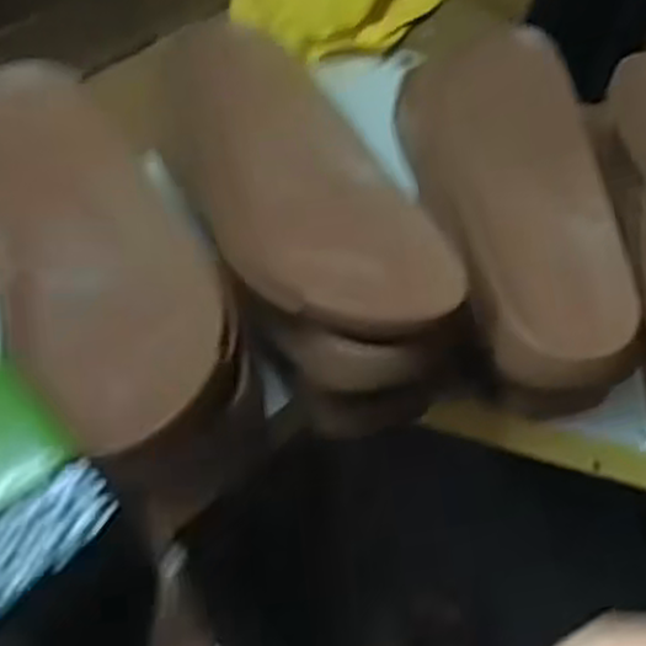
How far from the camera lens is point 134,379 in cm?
40.6

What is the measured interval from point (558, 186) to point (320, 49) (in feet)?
0.91

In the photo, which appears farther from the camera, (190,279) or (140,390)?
(190,279)

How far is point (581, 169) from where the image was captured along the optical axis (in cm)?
52.9

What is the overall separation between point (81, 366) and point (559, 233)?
0.877 feet

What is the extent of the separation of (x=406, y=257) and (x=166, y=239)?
0.403 ft

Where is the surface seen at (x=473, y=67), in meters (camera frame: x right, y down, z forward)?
(0.098, -0.168, 0.602)

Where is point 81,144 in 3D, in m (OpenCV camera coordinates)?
(-0.133, -0.099, 0.520)

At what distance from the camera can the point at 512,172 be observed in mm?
534

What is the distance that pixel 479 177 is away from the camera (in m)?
0.54

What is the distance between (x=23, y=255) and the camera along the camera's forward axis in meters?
0.47

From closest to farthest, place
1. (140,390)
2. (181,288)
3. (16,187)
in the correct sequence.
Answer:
1. (140,390)
2. (181,288)
3. (16,187)

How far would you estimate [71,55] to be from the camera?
69.9cm

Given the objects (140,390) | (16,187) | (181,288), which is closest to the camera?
(140,390)

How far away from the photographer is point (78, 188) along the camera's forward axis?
498 millimetres

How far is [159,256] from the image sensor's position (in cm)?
46.3

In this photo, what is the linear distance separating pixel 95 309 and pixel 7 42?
31.8 cm

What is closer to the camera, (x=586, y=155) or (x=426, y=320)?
(x=426, y=320)

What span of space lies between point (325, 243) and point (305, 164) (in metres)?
0.06

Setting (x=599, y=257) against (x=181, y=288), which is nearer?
(x=181, y=288)

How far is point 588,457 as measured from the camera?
52.7 cm

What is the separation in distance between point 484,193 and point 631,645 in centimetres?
31.0

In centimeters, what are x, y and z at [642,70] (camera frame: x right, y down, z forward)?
(21.0, -16.6, 59.8)
